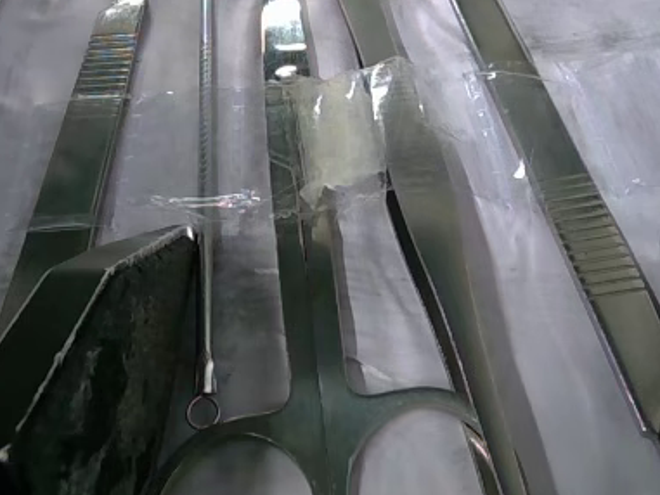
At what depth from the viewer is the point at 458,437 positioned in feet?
0.29

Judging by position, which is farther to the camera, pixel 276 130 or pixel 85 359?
pixel 276 130

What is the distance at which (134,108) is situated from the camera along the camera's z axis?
0.13m

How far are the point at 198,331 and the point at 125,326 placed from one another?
0.080ft

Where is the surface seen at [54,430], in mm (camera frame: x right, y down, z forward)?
(-24, 16, 61)

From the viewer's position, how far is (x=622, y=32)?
0.13 meters

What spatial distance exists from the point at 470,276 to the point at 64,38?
0.316ft

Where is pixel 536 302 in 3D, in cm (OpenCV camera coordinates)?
(3.0, 0.8, 9.9)

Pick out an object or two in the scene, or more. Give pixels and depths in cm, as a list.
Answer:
- instruments (401, 248): 10.5 cm
- scissors (331, 492): 8.6 cm
- flat forceps (421, 170): 11.1 cm
- slim probe (207, 179): 11.4 cm

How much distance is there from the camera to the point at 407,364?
0.10m

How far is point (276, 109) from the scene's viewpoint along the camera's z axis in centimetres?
12.2

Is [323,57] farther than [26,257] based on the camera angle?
Yes

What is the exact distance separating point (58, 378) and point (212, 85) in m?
0.08

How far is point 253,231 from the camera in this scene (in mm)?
108

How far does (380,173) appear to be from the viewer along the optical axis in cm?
11.1

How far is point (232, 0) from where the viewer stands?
0.14 meters

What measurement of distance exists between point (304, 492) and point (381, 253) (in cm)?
3.6

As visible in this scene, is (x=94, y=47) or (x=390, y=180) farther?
(x=94, y=47)
